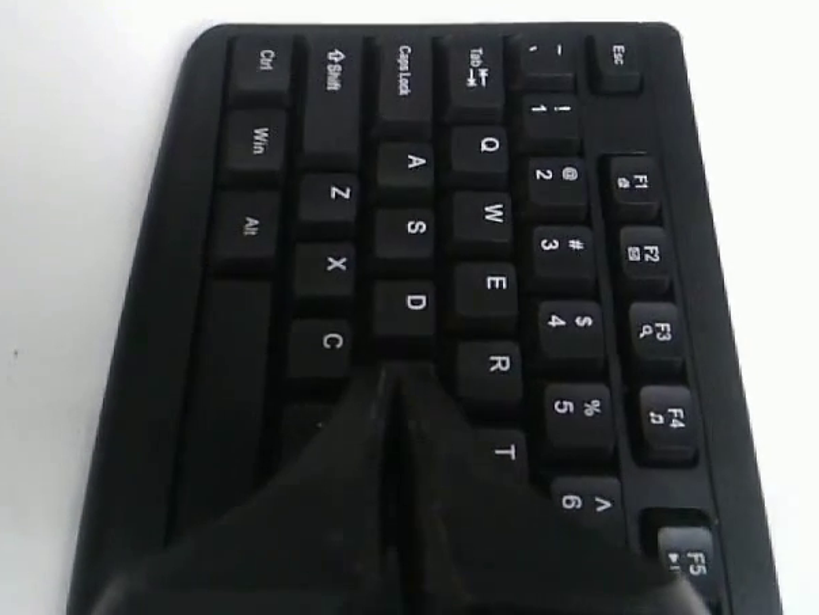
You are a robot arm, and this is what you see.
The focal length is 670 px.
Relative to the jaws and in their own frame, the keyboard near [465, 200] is 2 centimetres right, 3 centimetres up and 6 centimetres forward.
